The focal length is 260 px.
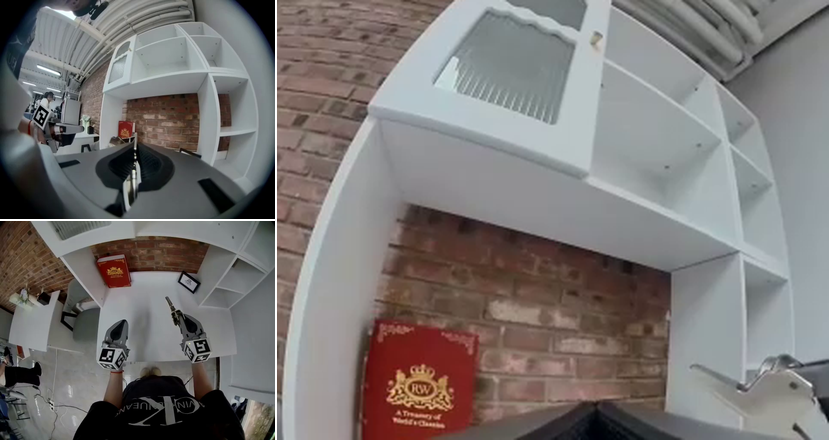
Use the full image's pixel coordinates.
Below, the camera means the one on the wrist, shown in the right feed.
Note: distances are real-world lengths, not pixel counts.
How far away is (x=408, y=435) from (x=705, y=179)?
880 mm

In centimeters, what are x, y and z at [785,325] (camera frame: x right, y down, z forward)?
(64.8, 27.2, 50.4)

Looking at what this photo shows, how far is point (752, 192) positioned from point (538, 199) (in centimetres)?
79.3

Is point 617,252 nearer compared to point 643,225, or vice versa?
point 643,225

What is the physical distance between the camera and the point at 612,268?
2.342ft

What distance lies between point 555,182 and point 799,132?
1.44 m

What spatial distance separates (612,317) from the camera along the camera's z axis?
25.81 inches

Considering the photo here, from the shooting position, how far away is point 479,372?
499 millimetres

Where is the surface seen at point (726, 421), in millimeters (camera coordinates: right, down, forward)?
(349, 404, 346)

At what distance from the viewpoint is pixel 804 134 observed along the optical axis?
0.96 meters

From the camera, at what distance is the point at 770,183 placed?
709 mm

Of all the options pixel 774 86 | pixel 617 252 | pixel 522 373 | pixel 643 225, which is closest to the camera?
pixel 643 225

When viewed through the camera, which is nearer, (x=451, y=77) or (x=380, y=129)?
(x=380, y=129)

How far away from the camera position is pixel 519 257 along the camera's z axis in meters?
0.63

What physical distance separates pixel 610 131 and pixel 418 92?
0.51 m

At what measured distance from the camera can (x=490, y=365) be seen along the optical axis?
0.51m

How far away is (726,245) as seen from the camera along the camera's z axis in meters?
0.48

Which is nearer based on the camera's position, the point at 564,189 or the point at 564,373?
the point at 564,189

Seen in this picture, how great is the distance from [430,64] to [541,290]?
50.1 cm

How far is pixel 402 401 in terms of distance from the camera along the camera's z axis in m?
0.33

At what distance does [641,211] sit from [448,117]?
31.8 centimetres

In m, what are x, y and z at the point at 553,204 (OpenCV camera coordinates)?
(0.001, -0.027, 0.458)

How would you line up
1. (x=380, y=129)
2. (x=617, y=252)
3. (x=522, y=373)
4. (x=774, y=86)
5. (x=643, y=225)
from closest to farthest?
(x=380, y=129), (x=643, y=225), (x=522, y=373), (x=617, y=252), (x=774, y=86)
